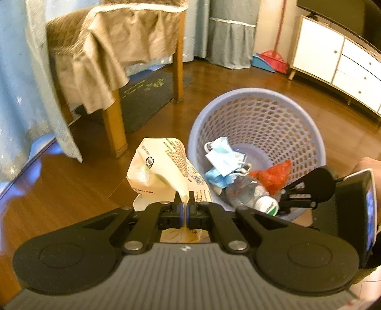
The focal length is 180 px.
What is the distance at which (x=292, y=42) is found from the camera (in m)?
1.130

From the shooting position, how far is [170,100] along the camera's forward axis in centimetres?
77.7

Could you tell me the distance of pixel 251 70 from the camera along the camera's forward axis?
1.236 metres

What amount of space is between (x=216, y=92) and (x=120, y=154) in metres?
0.594

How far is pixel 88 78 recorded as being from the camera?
0.998 ft

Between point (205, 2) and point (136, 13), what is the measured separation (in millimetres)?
1079

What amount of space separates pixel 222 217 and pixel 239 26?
54.89 inches

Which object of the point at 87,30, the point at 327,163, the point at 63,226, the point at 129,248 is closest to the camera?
the point at 129,248

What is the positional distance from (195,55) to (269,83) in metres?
0.627

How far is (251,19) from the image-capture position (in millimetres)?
1005

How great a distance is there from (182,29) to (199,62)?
2.526 feet

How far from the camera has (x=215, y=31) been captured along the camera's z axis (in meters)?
1.085

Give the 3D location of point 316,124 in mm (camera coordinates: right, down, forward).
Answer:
(680, -151, 733)

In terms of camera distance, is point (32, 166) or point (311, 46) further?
point (311, 46)

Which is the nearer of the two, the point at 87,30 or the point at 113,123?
the point at 87,30

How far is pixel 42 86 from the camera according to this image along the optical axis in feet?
0.971

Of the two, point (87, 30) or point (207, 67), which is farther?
point (207, 67)

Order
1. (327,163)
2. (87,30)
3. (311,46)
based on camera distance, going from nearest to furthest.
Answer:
(87,30)
(327,163)
(311,46)

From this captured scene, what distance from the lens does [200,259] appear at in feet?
0.180

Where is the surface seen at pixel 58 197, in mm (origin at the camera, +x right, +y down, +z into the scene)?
(-366, 126, 413)

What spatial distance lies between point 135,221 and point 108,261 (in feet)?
0.126

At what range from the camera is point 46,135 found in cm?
56.0

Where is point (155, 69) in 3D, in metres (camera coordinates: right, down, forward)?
(-0.192, -0.553, 1.071)
